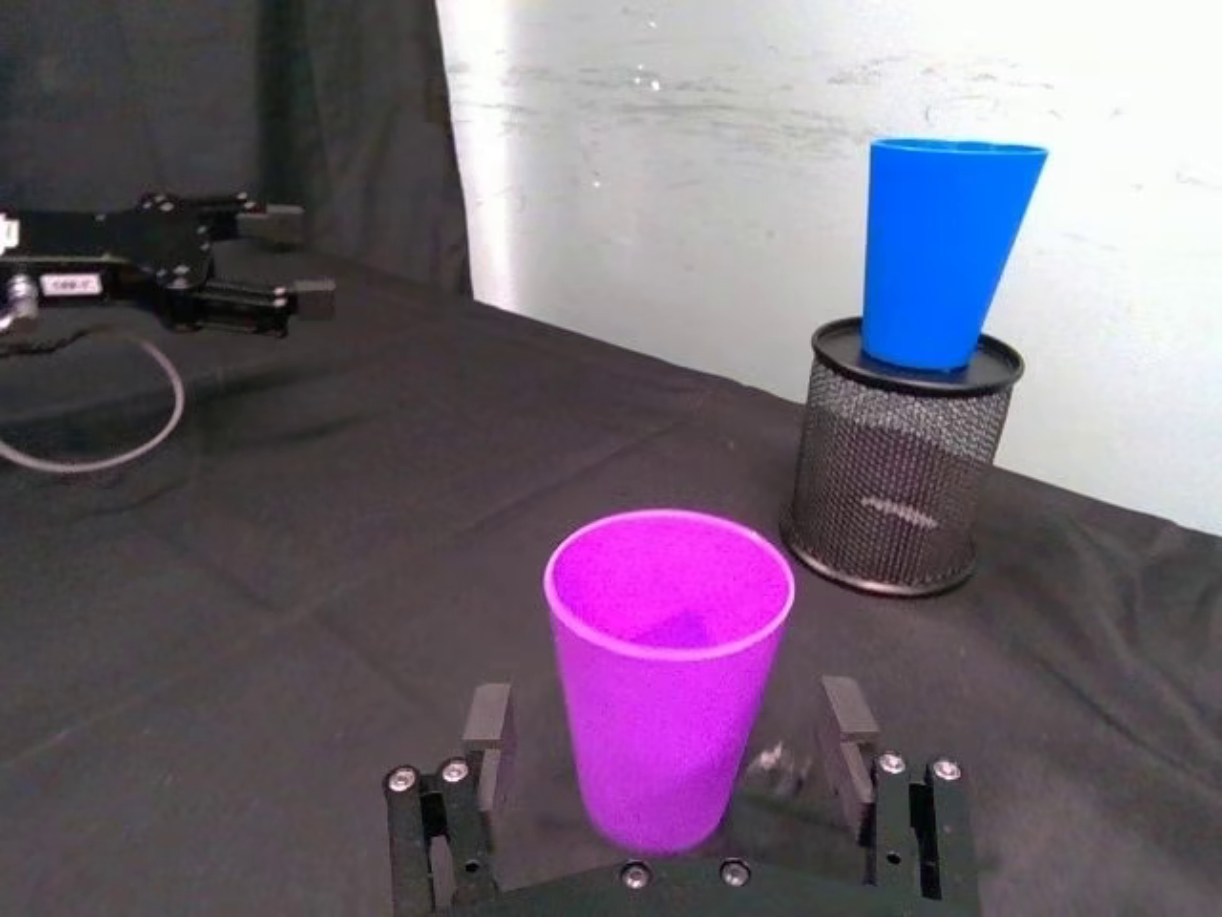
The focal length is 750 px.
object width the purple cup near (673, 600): 5.4 centimeters
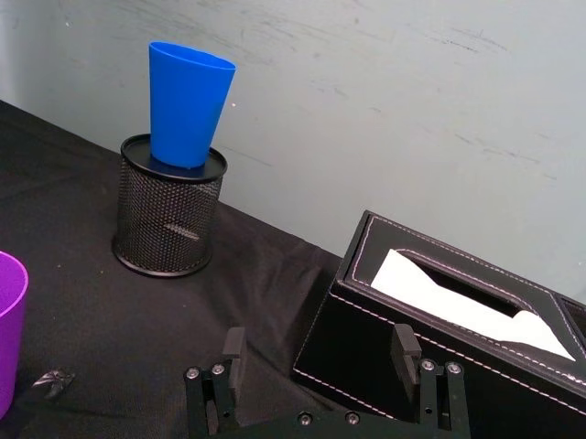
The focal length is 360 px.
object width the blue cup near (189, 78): 5.1 centimeters
